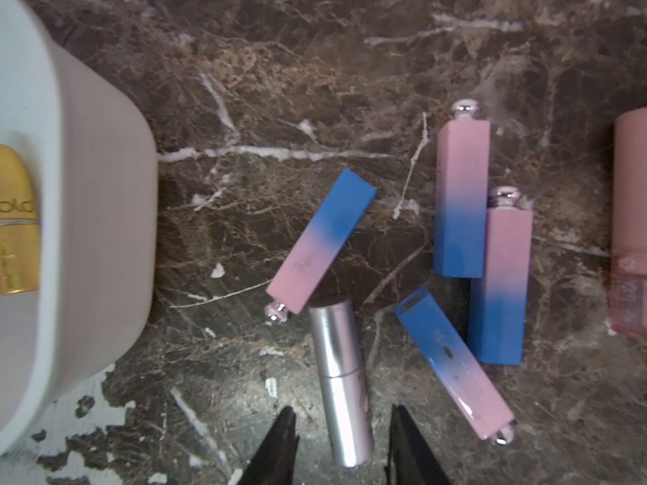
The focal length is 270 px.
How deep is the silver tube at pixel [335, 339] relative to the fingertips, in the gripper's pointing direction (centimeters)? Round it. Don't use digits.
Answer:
Four centimetres.
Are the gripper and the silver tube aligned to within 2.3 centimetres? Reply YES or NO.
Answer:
YES.
